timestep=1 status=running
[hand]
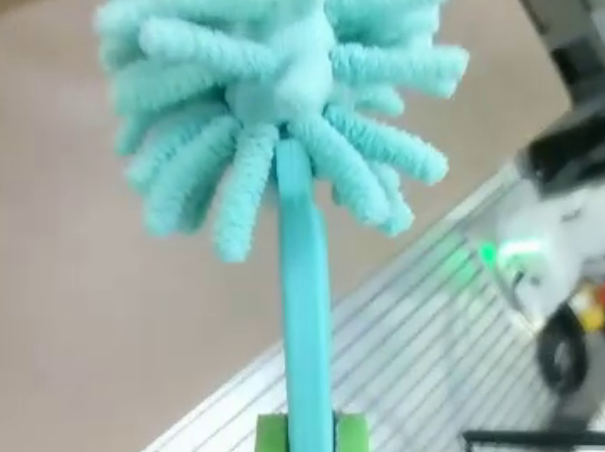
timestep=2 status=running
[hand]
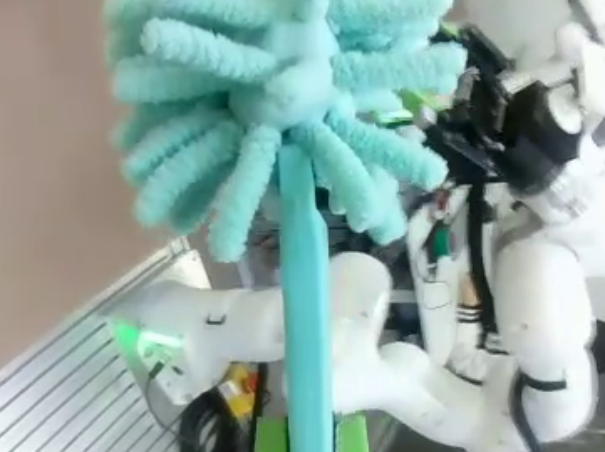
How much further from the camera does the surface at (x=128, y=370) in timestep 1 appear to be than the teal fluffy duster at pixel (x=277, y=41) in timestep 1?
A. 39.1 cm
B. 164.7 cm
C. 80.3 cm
A
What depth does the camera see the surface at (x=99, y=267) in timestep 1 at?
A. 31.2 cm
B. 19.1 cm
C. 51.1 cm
C
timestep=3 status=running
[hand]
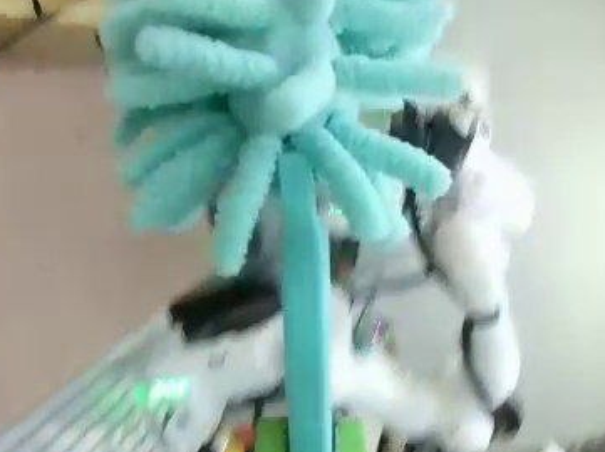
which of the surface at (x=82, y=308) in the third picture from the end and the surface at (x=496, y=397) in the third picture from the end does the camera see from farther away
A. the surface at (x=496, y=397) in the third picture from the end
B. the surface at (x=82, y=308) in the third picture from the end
A
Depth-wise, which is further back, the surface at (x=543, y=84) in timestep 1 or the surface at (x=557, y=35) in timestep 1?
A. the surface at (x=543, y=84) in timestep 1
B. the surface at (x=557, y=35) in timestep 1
B
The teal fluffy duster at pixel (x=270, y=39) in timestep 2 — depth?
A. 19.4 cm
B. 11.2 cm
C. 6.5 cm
B
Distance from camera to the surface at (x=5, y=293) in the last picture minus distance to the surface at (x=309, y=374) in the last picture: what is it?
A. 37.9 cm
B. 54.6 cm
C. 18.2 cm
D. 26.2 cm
B
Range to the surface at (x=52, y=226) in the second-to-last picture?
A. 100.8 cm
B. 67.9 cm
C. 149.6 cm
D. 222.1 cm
B
